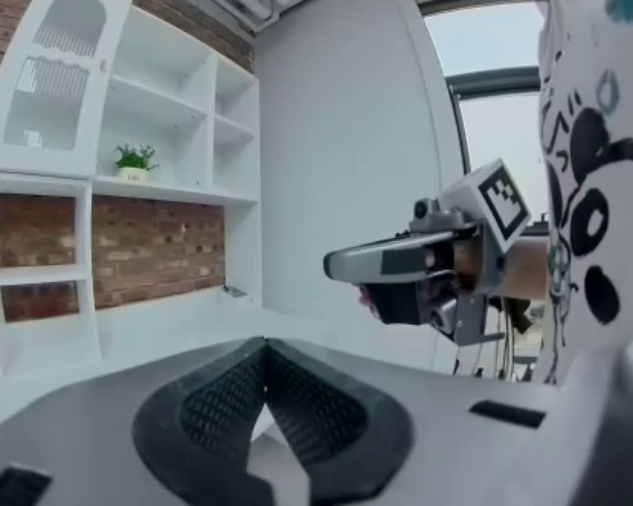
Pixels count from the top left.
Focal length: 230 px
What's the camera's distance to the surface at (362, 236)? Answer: Along the camera's viewing axis, the surface at (362, 236) is 45 inches out.
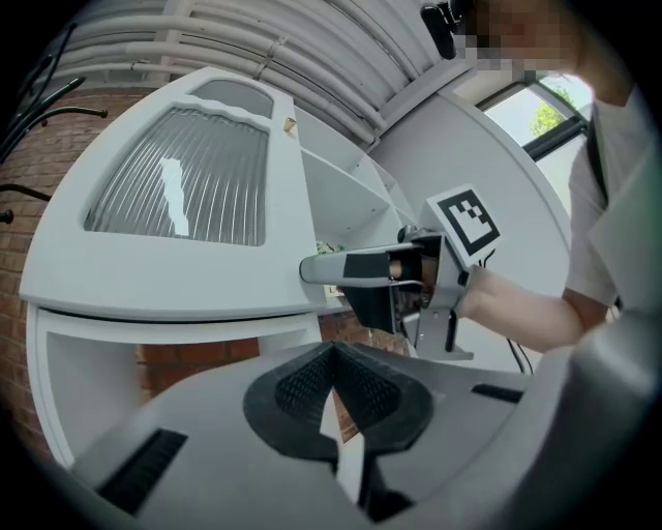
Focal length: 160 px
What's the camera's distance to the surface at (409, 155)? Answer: Along the camera's viewing axis, the surface at (409, 155) is 42 inches out.
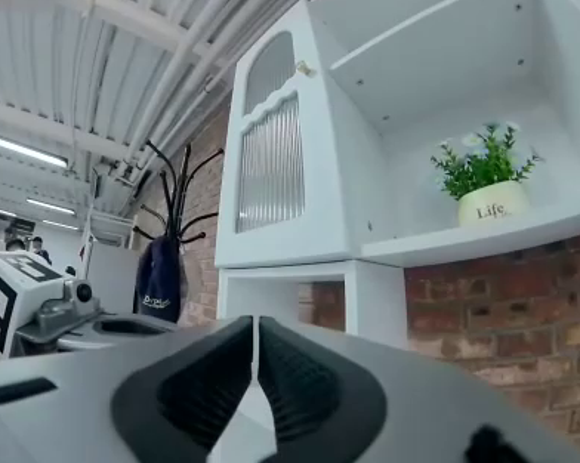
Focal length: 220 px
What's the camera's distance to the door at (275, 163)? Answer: Along the camera's viewing axis, the door at (275, 163) is 15 inches out.
